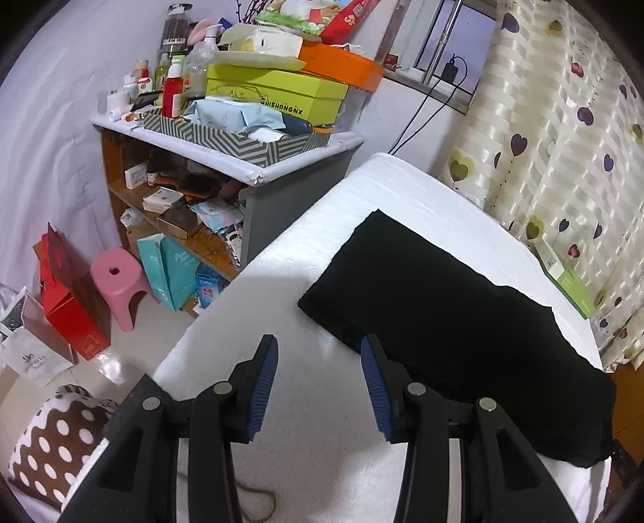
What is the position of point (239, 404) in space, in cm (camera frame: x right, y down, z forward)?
(-2.5, 4.0, 6.8)

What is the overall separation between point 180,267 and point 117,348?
1.374 ft

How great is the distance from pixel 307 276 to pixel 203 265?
0.562 meters

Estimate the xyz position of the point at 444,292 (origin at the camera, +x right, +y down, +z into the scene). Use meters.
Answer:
(0.116, 0.014, 0.204)

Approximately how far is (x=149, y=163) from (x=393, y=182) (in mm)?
729

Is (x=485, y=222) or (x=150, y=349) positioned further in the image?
(x=150, y=349)

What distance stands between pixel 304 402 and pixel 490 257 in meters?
0.347

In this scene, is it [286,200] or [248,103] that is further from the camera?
[286,200]

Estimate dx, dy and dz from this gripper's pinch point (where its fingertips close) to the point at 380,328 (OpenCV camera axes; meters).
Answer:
(0.042, 0.000, 0.030)

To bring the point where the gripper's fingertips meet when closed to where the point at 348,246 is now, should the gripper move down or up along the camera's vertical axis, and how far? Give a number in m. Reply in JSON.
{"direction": "up", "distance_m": 0.061}

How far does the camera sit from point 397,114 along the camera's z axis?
55.2 centimetres

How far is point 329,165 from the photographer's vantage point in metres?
0.550

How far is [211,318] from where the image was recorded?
0.138 m

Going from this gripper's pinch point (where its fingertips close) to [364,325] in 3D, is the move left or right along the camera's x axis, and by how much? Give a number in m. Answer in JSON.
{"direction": "right", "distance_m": 0.031}

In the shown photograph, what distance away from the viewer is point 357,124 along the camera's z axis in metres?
0.619

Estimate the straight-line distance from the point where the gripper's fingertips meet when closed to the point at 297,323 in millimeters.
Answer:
26

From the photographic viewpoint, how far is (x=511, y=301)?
0.223 metres

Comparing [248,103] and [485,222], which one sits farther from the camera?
[485,222]

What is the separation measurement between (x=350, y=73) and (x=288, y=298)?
50.9cm

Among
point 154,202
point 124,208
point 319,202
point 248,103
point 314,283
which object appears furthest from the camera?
point 124,208

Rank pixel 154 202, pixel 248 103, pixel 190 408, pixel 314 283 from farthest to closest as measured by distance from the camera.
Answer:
pixel 154 202, pixel 248 103, pixel 314 283, pixel 190 408

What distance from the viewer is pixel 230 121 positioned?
290 millimetres

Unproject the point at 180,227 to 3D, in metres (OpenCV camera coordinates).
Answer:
(-0.330, -0.120, 0.522)

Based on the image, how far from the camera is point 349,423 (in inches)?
4.64

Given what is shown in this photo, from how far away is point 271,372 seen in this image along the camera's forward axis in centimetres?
9.8

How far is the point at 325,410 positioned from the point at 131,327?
0.926 meters

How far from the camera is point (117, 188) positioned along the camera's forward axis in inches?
23.23
